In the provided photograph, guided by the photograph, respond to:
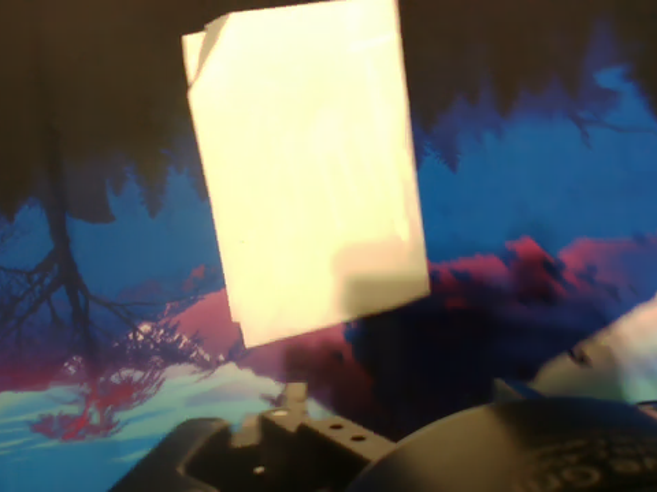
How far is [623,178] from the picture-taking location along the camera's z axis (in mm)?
448

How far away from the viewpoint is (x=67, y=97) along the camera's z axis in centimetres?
43.7

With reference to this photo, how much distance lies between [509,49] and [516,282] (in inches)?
6.43

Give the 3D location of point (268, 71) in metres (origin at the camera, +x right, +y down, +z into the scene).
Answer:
(-0.039, -0.114, 0.403)

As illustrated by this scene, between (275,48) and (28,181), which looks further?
(28,181)

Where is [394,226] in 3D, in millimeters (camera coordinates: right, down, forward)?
(46, -14, 434)

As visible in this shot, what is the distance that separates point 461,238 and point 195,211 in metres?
0.195

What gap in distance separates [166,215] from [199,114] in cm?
9.3

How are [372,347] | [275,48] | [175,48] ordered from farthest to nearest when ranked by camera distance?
[372,347], [175,48], [275,48]

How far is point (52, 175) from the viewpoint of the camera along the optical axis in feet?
1.455

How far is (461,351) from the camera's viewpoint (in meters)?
0.464

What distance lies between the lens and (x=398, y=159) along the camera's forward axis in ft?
1.435

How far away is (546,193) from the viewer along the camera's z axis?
44.9 cm

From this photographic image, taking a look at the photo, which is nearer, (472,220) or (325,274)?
(325,274)

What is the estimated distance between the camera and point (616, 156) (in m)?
0.446

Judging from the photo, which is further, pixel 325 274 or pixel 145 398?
pixel 145 398

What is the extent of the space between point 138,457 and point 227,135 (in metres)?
0.259

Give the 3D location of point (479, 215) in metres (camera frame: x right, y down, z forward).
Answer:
(0.108, -0.022, 0.450)

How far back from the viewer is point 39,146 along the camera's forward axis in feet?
1.447

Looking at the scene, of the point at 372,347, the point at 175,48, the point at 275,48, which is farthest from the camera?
the point at 372,347

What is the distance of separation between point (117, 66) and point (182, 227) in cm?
12.3

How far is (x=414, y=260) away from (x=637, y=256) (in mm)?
159

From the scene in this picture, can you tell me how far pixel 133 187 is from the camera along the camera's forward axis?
17.53 inches
